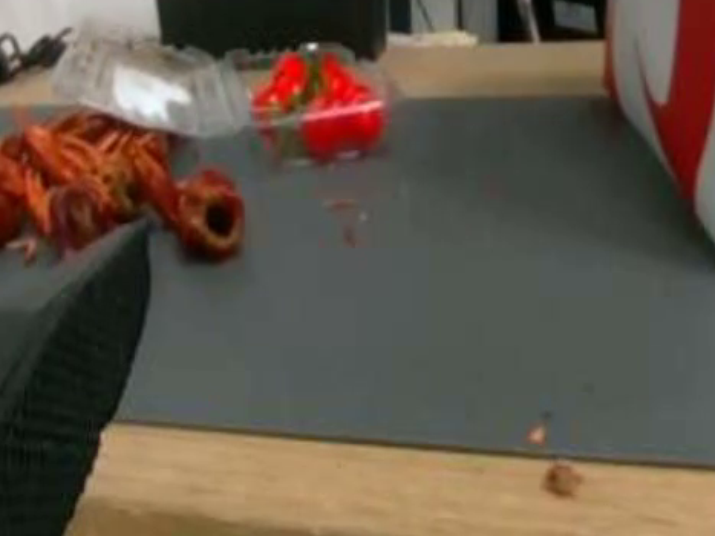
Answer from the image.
Depth estimate for the spot at 290,308, please. Use a full sentence. Answer: The camera sees the spot at 290,308 at a depth of 30 cm.
Estimate depth: the mat at 455,303. Use a full sentence. Answer: From the lens, the mat at 455,303 is about 29 cm away.
Is the spot at 265,196 located more distant from the camera compared to the spot at 564,302? Write 1 for yes and 0 for no. Answer: 1
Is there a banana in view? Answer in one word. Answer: No
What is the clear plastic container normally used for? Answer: It is normally used for holding and protecting small items such as food.
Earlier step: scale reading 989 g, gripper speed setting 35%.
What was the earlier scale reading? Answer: 989 g
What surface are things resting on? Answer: They are on a dark grey mat laid over a light wooden table.
